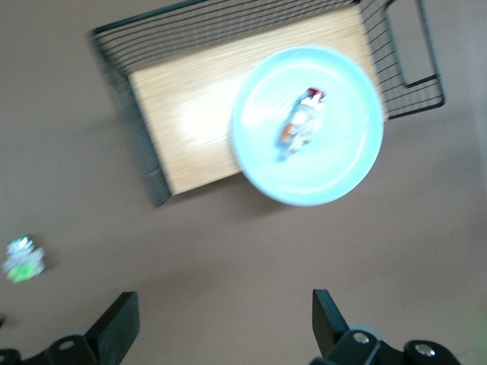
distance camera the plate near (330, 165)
37.4 centimeters
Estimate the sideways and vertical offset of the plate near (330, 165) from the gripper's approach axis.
right: 11.8 centimeters, up: 6.9 centimeters
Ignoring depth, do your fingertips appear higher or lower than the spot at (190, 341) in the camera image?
higher
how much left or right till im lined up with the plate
right: 11.8 centimeters
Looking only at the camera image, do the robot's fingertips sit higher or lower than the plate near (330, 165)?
lower
